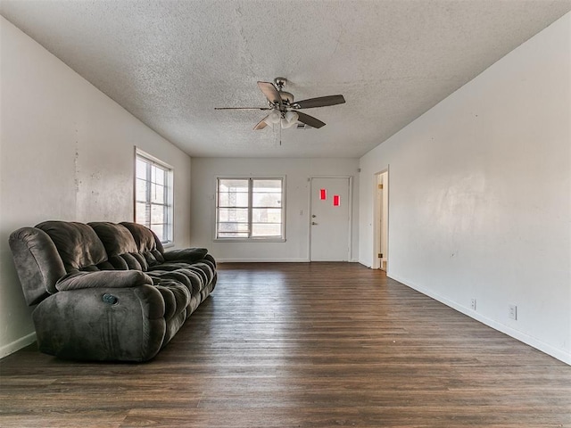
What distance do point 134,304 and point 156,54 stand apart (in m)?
2.13

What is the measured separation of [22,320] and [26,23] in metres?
2.34

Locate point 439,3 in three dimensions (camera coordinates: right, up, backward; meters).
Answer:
(1.03, 1.42, -1.99)

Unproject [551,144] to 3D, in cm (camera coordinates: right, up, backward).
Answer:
(205, 54, -228)

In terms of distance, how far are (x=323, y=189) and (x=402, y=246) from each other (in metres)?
2.78

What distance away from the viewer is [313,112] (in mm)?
4082

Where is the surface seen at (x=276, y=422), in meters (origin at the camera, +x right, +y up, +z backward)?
(-0.05, -1.08, -1.54)

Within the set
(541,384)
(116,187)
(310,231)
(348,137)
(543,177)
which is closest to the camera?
(541,384)

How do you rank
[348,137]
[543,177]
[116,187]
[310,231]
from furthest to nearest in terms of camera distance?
[310,231], [348,137], [116,187], [543,177]

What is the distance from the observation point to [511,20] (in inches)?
85.9

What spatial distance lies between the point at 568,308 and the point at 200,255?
12.1ft

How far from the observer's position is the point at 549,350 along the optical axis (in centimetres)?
227

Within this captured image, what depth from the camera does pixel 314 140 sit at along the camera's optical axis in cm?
552

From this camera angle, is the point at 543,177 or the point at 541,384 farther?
the point at 543,177

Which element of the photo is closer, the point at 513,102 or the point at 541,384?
the point at 541,384

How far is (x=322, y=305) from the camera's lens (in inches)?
141

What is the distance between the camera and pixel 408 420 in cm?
155

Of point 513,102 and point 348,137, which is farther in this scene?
point 348,137

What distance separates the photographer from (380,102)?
373 cm

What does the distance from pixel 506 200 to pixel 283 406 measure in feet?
8.46

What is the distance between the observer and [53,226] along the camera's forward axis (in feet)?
7.83

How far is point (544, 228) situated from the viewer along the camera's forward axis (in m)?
2.32

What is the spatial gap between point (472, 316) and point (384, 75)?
8.76 feet
